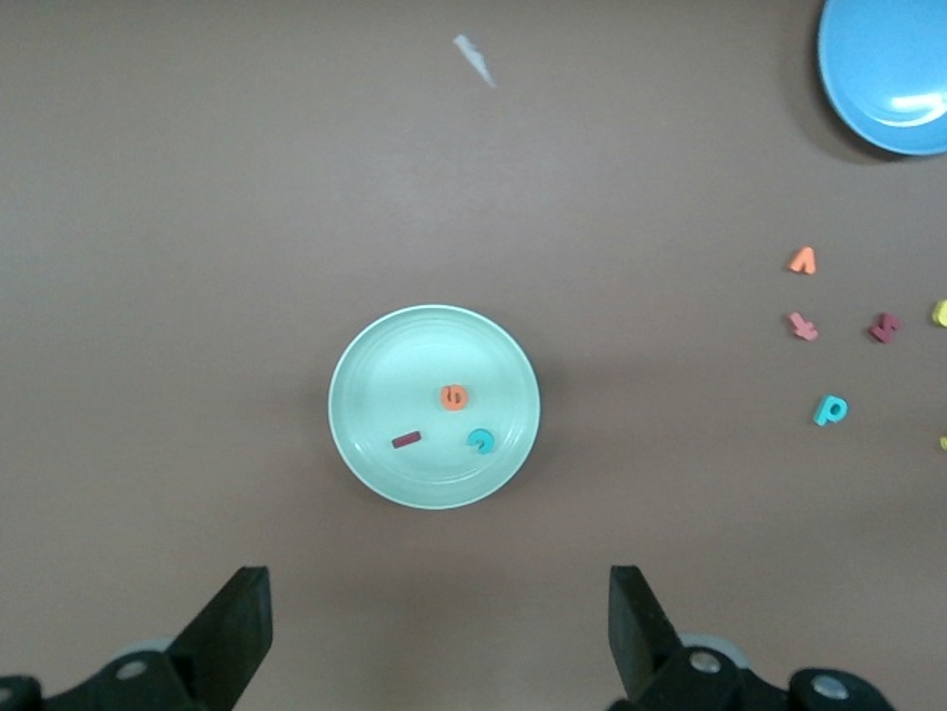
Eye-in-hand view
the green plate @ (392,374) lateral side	left
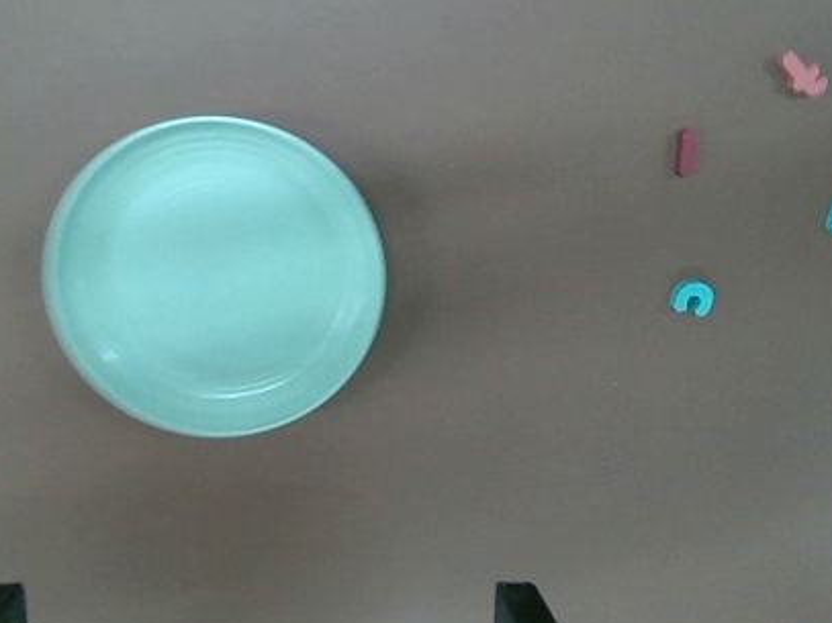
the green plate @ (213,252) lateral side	left
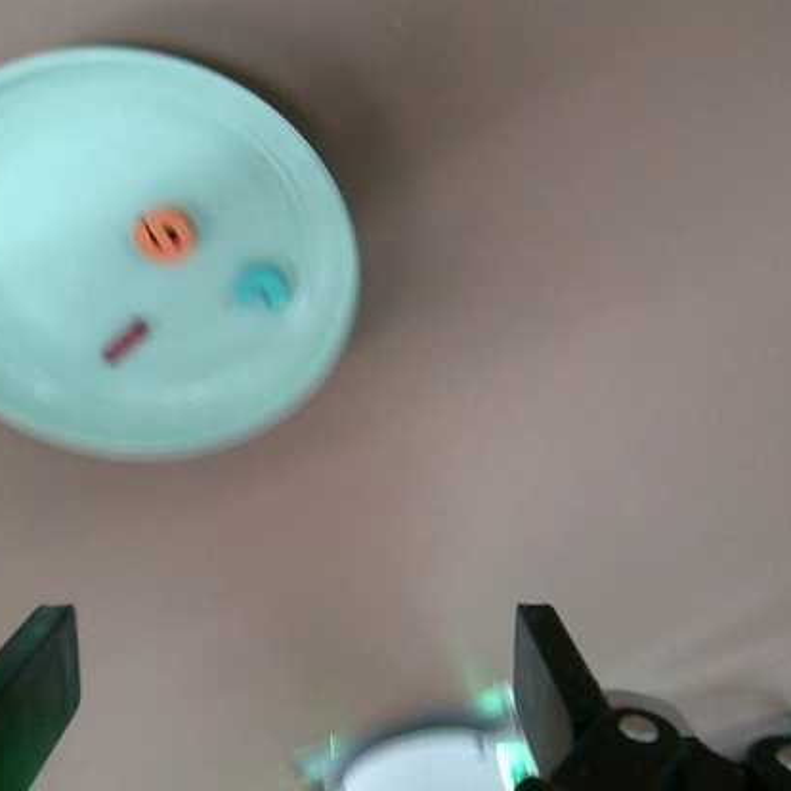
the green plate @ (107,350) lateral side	left
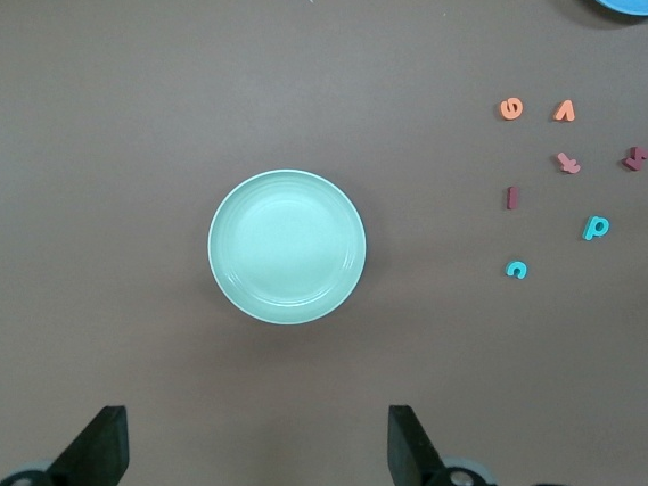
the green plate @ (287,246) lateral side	right
